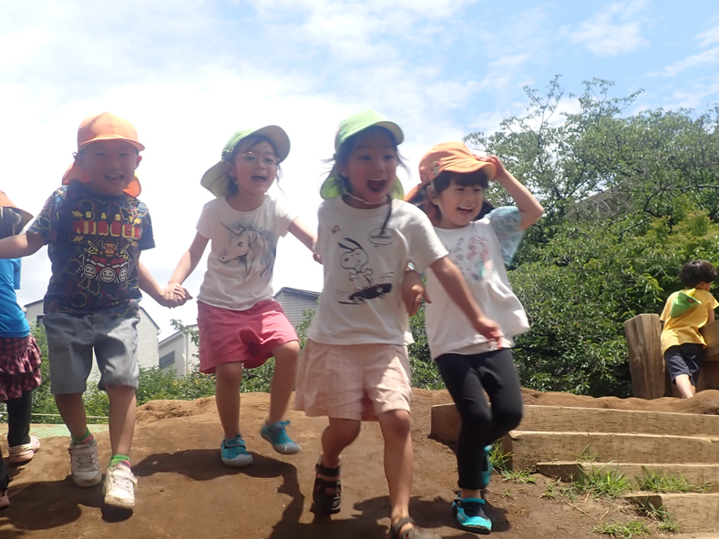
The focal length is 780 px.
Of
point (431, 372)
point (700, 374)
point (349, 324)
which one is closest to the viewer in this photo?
point (349, 324)

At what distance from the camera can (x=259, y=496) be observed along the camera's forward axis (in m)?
3.49

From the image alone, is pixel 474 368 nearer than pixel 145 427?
Yes

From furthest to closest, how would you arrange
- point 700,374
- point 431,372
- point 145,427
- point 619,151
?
point 619,151 > point 431,372 > point 700,374 > point 145,427

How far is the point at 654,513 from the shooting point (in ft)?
11.3

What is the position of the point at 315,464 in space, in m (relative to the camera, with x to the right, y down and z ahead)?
(-0.21, 0.94, 3.72)

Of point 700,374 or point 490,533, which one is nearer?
point 490,533

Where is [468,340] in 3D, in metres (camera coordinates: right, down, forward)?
(0.49, 0.32, 3.46)

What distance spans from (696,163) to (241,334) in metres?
18.0

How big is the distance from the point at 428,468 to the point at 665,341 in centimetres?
367

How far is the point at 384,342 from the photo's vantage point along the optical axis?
317 centimetres

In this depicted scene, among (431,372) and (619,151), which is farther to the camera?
(619,151)

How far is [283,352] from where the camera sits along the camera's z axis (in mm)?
3908

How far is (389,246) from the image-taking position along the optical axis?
3224mm

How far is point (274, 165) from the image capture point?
4.04 m

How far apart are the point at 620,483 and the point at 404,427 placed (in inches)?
52.8

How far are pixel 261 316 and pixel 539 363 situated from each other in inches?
288

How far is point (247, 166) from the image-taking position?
3.97 metres

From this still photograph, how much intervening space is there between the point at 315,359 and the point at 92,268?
1.18m

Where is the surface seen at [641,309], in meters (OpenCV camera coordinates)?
(4.39, 0.62, 11.81)

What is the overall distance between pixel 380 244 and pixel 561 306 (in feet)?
24.8

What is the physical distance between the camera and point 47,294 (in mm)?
3603

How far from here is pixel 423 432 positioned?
178 inches
